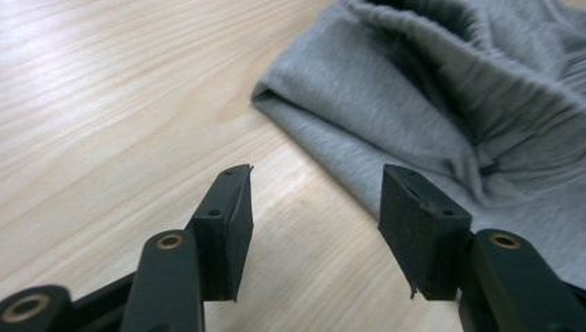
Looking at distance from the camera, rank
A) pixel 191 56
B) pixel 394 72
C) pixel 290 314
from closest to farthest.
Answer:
pixel 290 314 → pixel 394 72 → pixel 191 56

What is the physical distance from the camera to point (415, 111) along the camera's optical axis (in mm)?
132

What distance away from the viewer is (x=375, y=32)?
0.14m

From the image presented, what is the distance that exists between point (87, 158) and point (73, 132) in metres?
0.02

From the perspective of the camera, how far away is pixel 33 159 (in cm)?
12.8

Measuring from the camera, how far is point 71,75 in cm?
15.6

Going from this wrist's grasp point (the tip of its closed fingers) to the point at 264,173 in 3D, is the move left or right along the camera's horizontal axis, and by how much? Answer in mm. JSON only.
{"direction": "left", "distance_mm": 23}

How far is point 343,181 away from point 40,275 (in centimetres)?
12.0

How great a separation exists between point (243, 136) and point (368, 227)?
0.242 feet

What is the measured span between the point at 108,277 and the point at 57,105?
9.2 cm

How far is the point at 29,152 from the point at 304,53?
0.423ft

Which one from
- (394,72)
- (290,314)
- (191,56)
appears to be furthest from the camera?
(191,56)

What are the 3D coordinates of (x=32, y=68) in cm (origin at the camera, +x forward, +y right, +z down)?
(15.4, -13.5, -5.1)

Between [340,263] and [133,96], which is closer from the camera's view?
[340,263]

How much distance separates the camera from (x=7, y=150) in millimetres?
129

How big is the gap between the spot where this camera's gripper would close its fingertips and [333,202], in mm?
27

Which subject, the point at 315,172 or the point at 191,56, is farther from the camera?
the point at 191,56

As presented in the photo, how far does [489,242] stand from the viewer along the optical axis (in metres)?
0.06

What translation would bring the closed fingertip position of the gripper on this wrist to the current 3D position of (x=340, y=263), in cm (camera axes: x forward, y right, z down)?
(1.0, 1.0, 3.3)

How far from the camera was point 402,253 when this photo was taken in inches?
3.26

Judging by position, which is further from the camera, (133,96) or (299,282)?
(133,96)

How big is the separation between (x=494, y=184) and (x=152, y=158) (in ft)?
0.48

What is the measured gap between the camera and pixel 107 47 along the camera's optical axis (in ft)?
0.56

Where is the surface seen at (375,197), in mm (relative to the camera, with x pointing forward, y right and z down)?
(127, 35, 13)

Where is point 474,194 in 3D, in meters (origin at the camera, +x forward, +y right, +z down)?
(0.122, 0.074, 0.011)

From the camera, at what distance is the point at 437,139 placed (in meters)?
0.13

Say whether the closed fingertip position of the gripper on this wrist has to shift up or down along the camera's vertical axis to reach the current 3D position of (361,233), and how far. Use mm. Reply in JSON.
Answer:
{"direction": "down", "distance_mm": 22}
